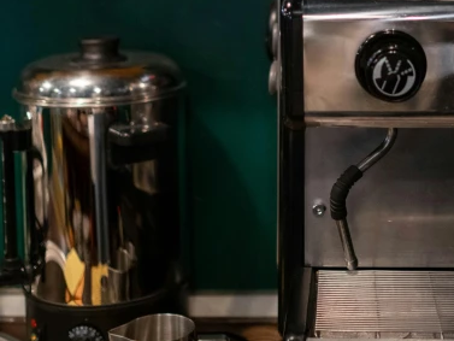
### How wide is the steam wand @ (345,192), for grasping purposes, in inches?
0.7 inches

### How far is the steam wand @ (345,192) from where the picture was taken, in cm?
146.7 centimetres from the camera.

